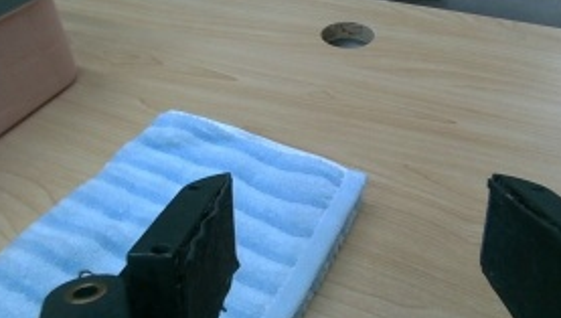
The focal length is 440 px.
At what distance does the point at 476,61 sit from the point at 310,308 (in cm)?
26.7

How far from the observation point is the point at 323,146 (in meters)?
0.299

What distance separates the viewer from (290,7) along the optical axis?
45.7 centimetres

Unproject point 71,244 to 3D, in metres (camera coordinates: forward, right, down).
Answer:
(0.225, -0.102, 0.042)

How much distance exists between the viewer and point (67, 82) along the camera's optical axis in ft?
1.196

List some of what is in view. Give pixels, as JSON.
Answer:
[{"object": "ribbed towel", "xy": [136, 227]}]

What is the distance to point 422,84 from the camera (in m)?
0.346

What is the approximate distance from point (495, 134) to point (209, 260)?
0.891 feet

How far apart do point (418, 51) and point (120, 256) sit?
0.958 ft

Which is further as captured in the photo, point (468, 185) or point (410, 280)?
point (468, 185)

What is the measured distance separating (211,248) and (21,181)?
26.0 centimetres

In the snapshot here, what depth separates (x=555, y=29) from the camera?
0.399 metres

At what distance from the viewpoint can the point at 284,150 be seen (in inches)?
10.61

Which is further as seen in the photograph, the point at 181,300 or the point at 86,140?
the point at 86,140

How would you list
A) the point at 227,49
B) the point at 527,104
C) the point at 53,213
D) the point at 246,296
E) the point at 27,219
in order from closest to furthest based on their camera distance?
the point at 246,296 → the point at 53,213 → the point at 27,219 → the point at 527,104 → the point at 227,49

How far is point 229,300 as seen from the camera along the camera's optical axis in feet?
0.677

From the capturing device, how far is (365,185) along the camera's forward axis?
0.245 metres

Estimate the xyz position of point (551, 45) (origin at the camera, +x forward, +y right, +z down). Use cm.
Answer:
(37.7, 24.4, -10.2)
